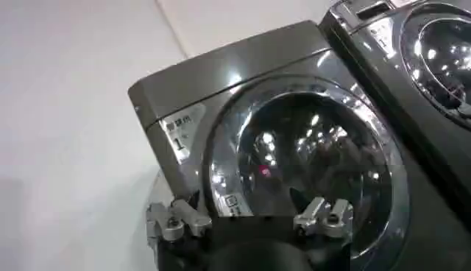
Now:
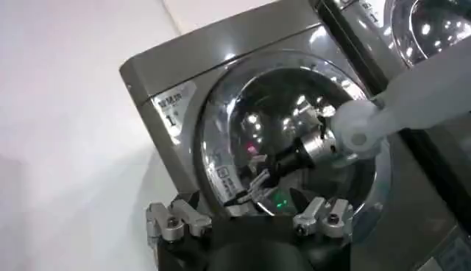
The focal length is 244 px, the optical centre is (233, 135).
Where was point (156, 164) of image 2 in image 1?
[159, 189]
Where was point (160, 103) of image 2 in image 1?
[168, 125]
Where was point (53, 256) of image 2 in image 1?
out of view
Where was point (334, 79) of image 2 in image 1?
[346, 102]
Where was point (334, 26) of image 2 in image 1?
[343, 51]
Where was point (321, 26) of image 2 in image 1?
[331, 50]
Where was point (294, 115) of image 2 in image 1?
[306, 139]
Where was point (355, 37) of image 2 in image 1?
[364, 60]
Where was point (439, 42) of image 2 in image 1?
[447, 66]
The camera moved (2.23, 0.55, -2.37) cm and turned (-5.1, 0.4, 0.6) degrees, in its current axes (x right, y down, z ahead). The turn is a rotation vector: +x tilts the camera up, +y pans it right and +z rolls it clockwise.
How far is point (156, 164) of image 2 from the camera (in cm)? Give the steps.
In image 1: (159, 189)
Lens distortion: small
With the camera's turn undone = (159, 189) rotated by (5.1, -0.4, -0.6) degrees = (159, 167)
Disparity in x = 159 - 156 = 3 px, too small to triangulate
Estimated depth ≈ 121.6 cm
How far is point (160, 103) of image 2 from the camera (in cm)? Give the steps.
In image 1: (168, 125)
Lens distortion: small
With the camera's turn undone = (168, 125) rotated by (5.1, -0.4, -0.6) degrees = (165, 104)
Disparity in x = 165 - 160 = 5 px, too small to triangulate
Estimated depth ≈ 62.5 cm
